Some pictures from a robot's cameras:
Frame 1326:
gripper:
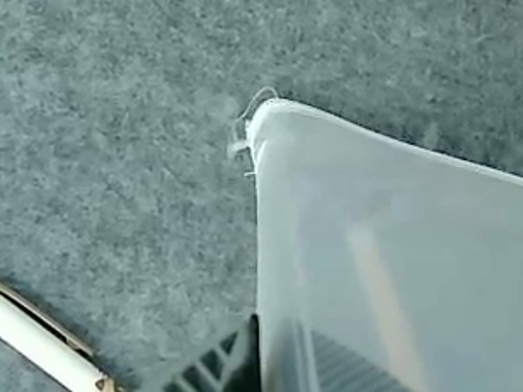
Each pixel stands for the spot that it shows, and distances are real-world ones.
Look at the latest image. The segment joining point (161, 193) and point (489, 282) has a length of 110 mm.
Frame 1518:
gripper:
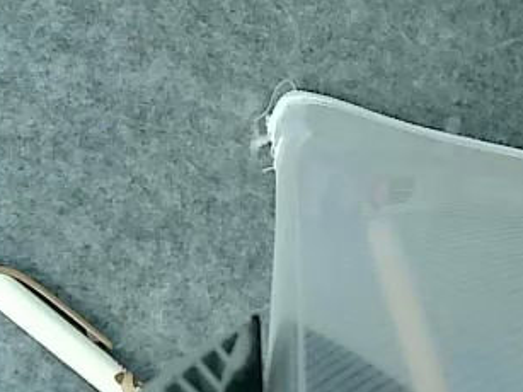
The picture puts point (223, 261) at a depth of 251 mm.
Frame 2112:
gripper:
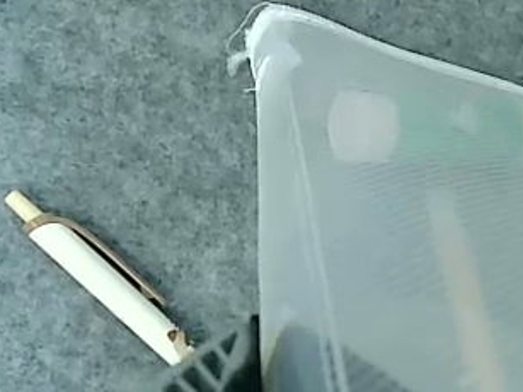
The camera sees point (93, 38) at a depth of 258 mm.
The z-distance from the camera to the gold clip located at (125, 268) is 251 mm.
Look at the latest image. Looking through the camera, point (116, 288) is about 246 mm away.
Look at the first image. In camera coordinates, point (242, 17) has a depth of 257 mm.
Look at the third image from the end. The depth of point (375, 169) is 253 mm.
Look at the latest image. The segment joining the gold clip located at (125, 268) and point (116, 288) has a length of 8 mm.
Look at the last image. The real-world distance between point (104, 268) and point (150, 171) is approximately 35 mm.
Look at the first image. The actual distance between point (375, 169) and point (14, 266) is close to 121 mm.
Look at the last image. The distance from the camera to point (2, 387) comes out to 252 mm.
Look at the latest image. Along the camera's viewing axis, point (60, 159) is 256 mm out.
